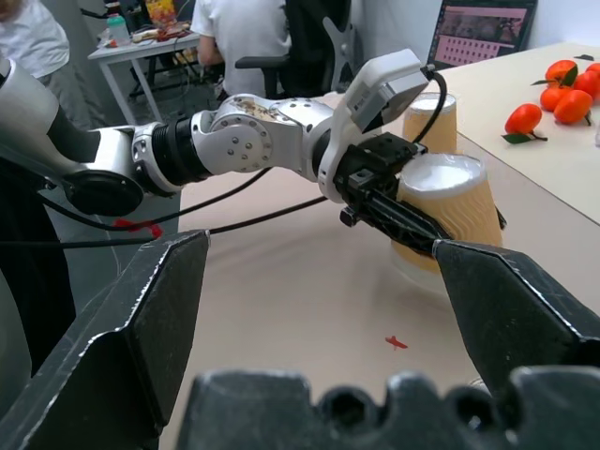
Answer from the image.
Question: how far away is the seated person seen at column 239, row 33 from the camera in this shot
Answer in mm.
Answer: 1513 mm

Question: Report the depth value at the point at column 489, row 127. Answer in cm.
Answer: 52.0 cm

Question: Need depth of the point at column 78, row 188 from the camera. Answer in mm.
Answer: 324 mm

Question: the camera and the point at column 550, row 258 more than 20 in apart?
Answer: nope

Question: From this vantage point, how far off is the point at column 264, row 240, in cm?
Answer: 38.3 cm

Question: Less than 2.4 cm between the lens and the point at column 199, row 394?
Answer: nope

